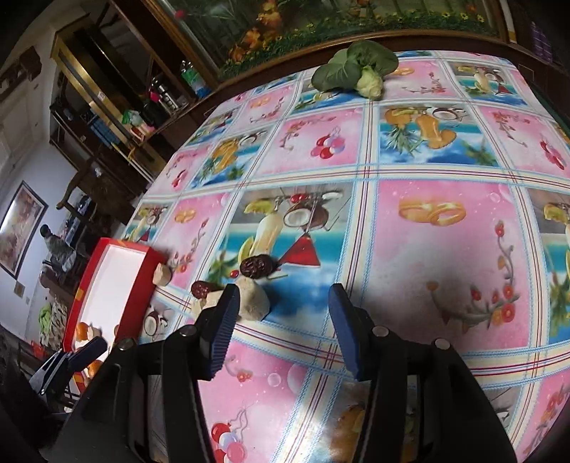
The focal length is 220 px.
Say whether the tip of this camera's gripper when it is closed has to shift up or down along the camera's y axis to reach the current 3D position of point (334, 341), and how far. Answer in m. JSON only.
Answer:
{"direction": "down", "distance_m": 0.028}

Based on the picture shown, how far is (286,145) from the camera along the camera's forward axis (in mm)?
264

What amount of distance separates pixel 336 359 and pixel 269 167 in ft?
0.696

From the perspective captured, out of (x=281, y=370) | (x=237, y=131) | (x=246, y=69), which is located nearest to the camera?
(x=281, y=370)

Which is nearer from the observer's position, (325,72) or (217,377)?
(217,377)

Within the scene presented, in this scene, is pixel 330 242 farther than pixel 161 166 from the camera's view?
No

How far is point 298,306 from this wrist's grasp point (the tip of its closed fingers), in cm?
2.1

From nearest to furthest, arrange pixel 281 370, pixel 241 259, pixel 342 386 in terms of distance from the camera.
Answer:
pixel 342 386 < pixel 281 370 < pixel 241 259

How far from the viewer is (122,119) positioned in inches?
53.11

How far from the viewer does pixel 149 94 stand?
1.407 meters

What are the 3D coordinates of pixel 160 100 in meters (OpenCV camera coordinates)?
(-0.977, -1.076, 1.317)

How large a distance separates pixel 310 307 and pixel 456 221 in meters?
0.121

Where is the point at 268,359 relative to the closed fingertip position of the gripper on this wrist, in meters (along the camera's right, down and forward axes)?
(-0.011, 0.047, 0.001)

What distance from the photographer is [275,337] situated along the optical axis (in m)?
0.137

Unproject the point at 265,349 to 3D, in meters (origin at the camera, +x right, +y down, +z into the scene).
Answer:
(-0.012, 0.078, 0.135)

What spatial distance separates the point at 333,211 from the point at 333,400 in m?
0.137

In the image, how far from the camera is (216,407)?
0.120 meters

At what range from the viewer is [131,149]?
1.763 metres

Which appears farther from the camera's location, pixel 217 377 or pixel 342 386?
pixel 217 377

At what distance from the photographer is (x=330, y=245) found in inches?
6.22

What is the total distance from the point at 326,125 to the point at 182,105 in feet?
5.081

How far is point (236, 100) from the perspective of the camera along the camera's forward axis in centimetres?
49.4

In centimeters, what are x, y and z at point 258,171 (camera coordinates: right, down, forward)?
(-2.9, -7.6, 25.7)

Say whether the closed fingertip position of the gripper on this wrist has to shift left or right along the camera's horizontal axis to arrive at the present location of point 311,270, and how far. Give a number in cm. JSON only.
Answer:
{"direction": "right", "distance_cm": 1.9}

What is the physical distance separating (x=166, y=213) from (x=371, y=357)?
1.142ft

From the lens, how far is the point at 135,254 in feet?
0.937

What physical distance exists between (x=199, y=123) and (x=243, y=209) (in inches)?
54.57
